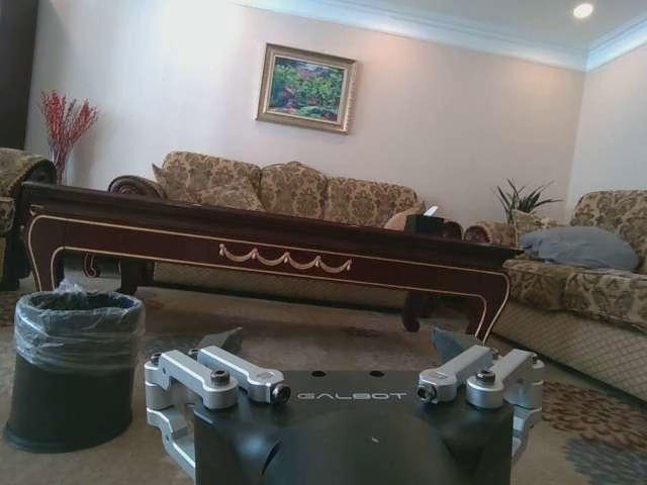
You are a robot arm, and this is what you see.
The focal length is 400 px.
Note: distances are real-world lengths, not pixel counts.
[INFO] the spot at pixel x=121, y=343 → the spot at pixel x=559, y=463 length: 1.02m.
[INFO] the bin near x=76, y=365 → the table near x=264, y=254 length: 0.70m.
[INFO] the spot at pixel x=256, y=246 → the spot at pixel x=490, y=247 length: 0.82m.
[INFO] the spot at pixel x=615, y=467 → the spot at pixel x=519, y=110 length: 3.41m.
[INFO] depth difference (the table near x=264, y=254 farther than the bin near x=76, y=365): 0.62m.
[INFO] nearer of the spot at pixel x=598, y=350 and the spot at pixel x=519, y=110: The spot at pixel x=598, y=350.
